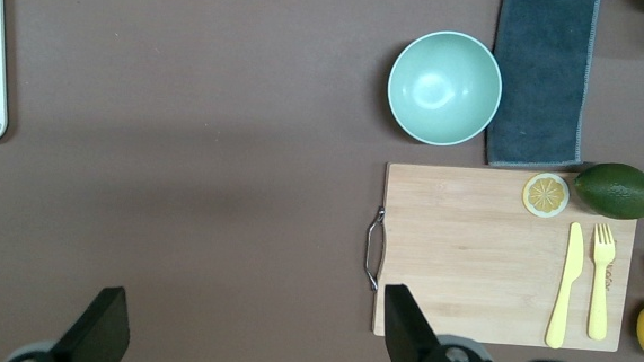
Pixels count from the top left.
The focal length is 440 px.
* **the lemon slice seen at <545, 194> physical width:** 2.3 in.
